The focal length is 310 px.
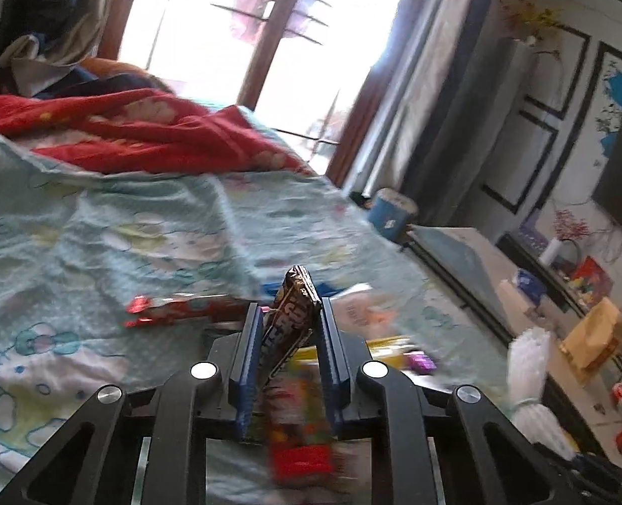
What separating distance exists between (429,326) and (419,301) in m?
0.042

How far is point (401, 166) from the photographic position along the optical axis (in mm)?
1961

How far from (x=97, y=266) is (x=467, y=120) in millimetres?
2495

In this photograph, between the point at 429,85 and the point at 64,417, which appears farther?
the point at 429,85

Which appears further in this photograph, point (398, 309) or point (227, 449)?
point (398, 309)

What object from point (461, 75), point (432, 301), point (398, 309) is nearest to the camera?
point (398, 309)

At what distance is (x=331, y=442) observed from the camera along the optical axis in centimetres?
15.9

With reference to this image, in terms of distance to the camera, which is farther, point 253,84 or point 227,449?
point 253,84

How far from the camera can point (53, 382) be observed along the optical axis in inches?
5.09

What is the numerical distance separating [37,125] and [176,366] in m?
0.419

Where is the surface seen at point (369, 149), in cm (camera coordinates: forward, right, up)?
(201.7, 41.3, 70.0)

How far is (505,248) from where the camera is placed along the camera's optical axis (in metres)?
1.824

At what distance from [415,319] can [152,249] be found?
11.86 inches

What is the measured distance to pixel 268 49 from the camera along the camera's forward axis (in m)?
1.373

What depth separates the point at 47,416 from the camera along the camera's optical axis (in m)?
0.112

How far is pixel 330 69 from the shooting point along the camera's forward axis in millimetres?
1687

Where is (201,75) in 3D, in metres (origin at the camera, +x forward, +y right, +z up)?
(1.344, -0.559, 0.926)

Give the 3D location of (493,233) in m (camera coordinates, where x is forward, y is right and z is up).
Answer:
(2.272, 1.543, 0.140)

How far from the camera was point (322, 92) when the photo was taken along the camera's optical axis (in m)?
1.775

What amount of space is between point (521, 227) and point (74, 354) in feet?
8.633

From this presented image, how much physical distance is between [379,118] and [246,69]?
0.952 metres

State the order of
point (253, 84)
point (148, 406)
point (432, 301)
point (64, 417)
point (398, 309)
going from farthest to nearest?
point (253, 84) → point (432, 301) → point (398, 309) → point (64, 417) → point (148, 406)

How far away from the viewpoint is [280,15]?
1.267m
